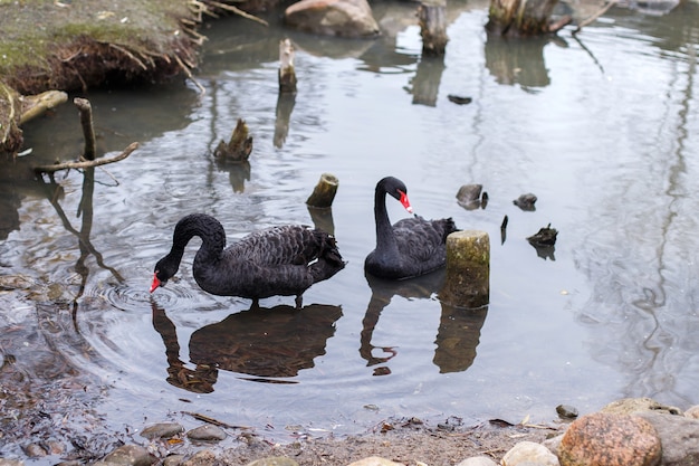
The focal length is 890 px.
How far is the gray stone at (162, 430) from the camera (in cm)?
475.4
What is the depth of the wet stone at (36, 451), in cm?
452.3
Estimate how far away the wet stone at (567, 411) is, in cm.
527.3
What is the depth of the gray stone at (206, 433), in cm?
476.6
